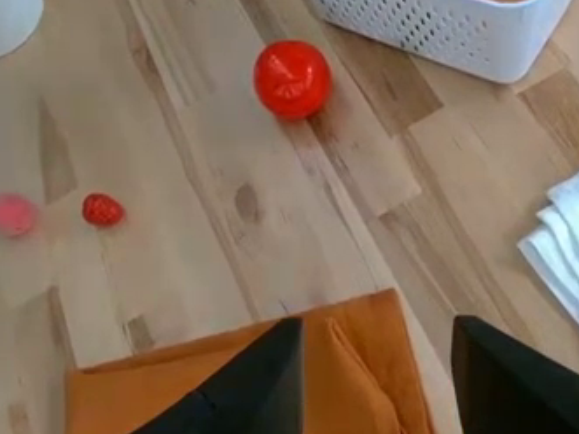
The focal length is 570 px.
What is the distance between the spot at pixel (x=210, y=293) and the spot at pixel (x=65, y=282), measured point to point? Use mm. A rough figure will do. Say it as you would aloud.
one hundred nineteen millimetres
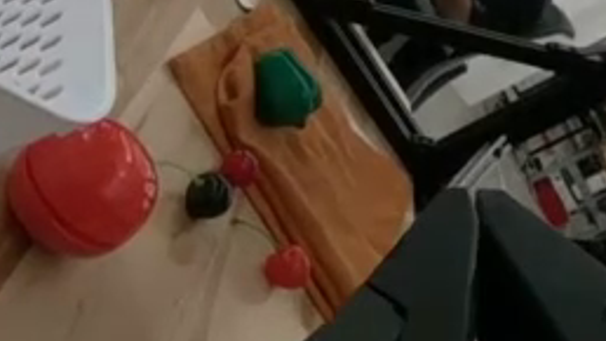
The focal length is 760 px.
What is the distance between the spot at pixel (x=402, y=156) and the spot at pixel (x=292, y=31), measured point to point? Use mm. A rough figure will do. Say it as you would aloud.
two hundred thirty-two millimetres
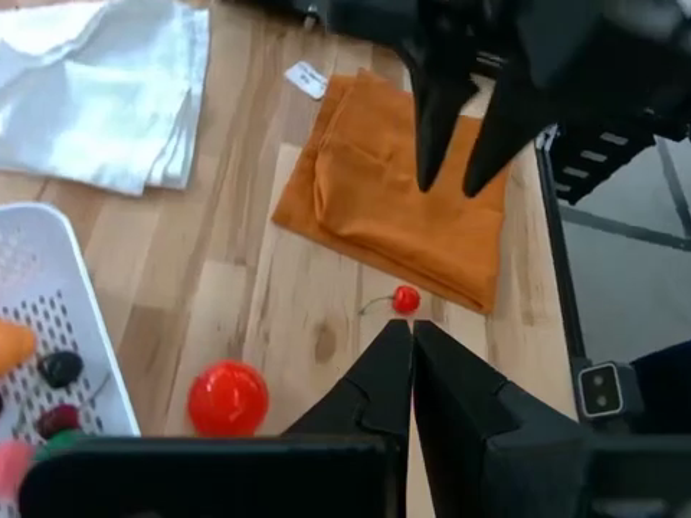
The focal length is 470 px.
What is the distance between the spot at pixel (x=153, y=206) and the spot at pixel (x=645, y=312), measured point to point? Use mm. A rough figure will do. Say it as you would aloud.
one thousand seven hundred eighty-six millimetres
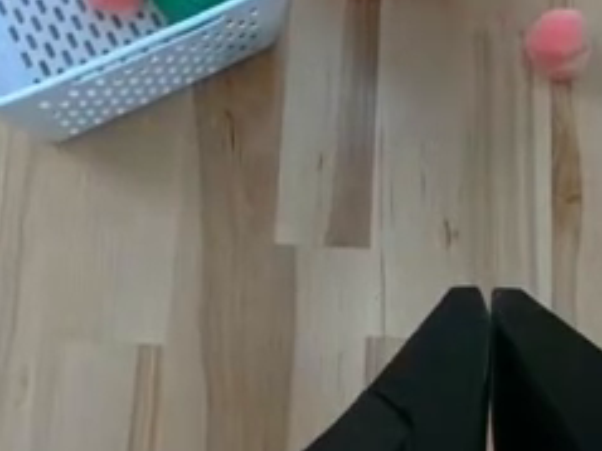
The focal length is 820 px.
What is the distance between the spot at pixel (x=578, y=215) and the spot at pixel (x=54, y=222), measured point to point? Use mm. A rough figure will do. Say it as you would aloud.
two hundred forty-five millimetres
